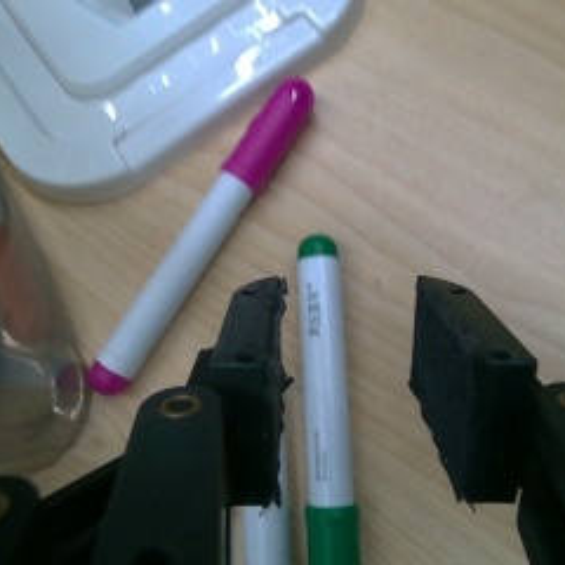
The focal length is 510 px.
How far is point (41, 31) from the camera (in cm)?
21.8
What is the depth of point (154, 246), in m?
0.200
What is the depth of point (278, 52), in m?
0.203
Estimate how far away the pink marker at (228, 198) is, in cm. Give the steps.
Physical size ≈ 13.6 cm
Endpoints: (97, 391), (308, 82)
Size in pixels = sqrt((308 - 97)^2 + (391 - 82)^2) = 374 px
Distance = focal length * physical size / size in pixels = 510 * 13.6 / 374 = 18.5 cm
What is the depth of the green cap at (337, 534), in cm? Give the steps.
Physical size ≈ 1.5 cm
Endpoints: (309, 534), (359, 534)
Size in pixels = 359 - 309 = 50 px
Distance = focal length * physical size / size in pixels = 510 * 1.5 / 50 = 15.3 cm
